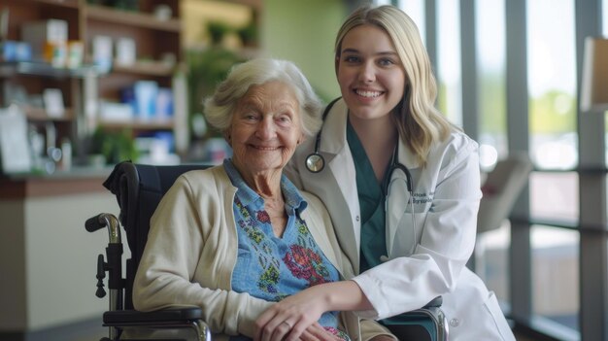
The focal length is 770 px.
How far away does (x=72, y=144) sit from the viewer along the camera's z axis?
19.6ft

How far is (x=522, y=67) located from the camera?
16.4 feet

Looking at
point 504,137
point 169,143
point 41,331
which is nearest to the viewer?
point 41,331

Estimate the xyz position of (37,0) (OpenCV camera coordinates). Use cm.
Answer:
(-202, -129, 581)

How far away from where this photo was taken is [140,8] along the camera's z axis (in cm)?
680

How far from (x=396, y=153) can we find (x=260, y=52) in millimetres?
5437

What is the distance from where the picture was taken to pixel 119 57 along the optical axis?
6.42m

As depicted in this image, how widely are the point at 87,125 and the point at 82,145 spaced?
193mm

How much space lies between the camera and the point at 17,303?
166 inches

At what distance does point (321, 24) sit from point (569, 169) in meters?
4.01

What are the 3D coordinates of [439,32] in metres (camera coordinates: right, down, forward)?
(1.09, -1.11, 6.15)

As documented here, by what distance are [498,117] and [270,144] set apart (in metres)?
3.73

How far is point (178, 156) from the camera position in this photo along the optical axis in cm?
680

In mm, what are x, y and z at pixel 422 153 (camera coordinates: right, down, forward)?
(332, -46, 2152)

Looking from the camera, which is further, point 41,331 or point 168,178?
point 41,331

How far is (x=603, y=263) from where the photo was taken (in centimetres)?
421

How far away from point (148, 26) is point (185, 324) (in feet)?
17.6

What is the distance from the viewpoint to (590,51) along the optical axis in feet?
9.93

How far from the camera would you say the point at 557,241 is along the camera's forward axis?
490 centimetres

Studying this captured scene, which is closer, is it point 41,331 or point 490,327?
point 490,327

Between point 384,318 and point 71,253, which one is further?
point 71,253

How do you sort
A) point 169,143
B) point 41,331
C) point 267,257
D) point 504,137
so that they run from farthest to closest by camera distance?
point 169,143 → point 504,137 → point 41,331 → point 267,257

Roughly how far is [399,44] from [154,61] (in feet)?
16.6
